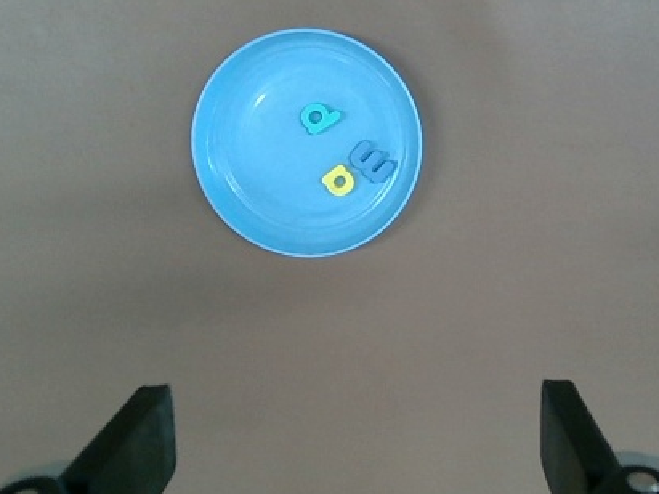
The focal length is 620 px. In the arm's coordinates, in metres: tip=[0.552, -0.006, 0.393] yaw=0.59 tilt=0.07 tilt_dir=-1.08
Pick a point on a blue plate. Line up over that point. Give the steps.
Blue plate: at (307, 132)
Going straight down, the gripper lands at: (391, 159)
Offset right in the image ≈ -0.074 m
Offset up in the image ≈ 0.024 m
Image right, in the arm's axes = (cos(yaw), sin(yaw)) = (cos(0.59), sin(0.59)) = (0.831, 0.556)
Image up, in the arm's axes = (-sin(yaw), cos(yaw)) = (-0.556, 0.831)
Move = offset right * image right + offset up * image up = -0.074 * (0.831, 0.556) + 0.024 * (-0.556, 0.831) = (-0.075, -0.021) m
Target = tip + move = (0.552, -0.006) + (-0.075, -0.021) = (0.477, -0.027) m
Distance to move = sqrt((-0.075)^2 + (-0.021)^2) = 0.078 m
Lined up to begin with (within 0.02 m)? 0.078 >= 0.02, so no
